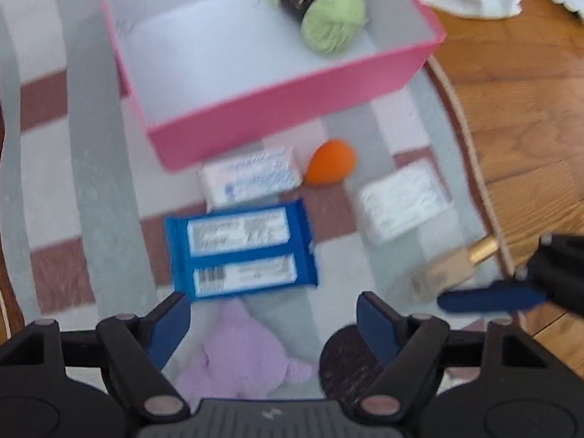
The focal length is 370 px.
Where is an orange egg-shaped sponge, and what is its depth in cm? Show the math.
Location: (330, 162)
Edge pixels: (310, 185), (349, 145)
Span in the image = sqrt((349 - 310)**2 + (185 - 145)**2) = 56 px
Actual span ~ 5.4 cm
Distance from the camera = focal length * actual span / span in the image = 370 * 5.4 / 56 = 35.7 cm
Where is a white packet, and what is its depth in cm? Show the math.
Location: (405, 199)
Edge pixels: (386, 176), (412, 231)
Span in the image = sqrt((412 - 386)**2 + (231 - 176)**2) = 61 px
Actual span ~ 5.9 cm
Distance from the camera = focal length * actual span / span in the image = 370 * 5.9 / 61 = 35.8 cm
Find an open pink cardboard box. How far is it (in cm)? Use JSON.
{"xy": [266, 115], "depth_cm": 31.3}
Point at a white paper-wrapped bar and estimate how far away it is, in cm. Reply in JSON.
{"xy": [249, 177], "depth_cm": 34.1}
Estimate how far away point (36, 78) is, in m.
0.362
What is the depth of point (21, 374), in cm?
6.1
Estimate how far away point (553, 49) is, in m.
0.470
